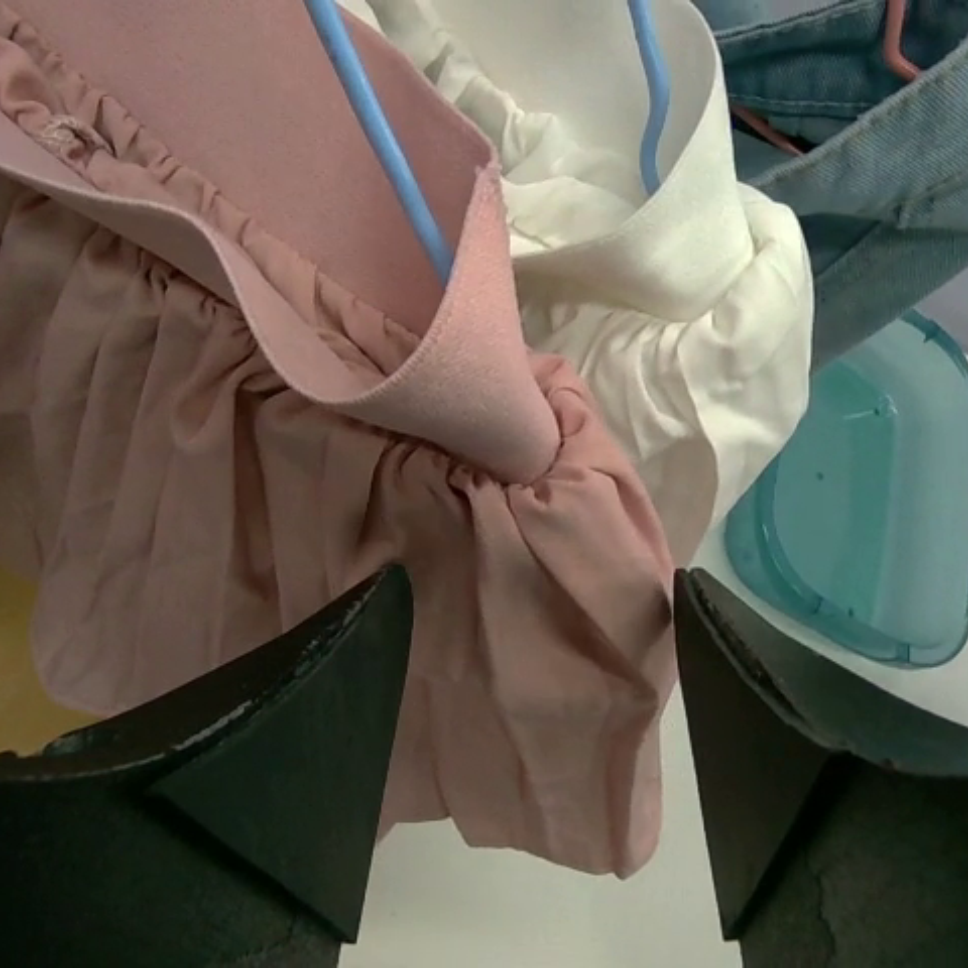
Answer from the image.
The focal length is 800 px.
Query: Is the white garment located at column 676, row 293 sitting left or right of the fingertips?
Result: right
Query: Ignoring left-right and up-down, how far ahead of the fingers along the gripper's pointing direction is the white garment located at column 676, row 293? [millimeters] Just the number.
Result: 51
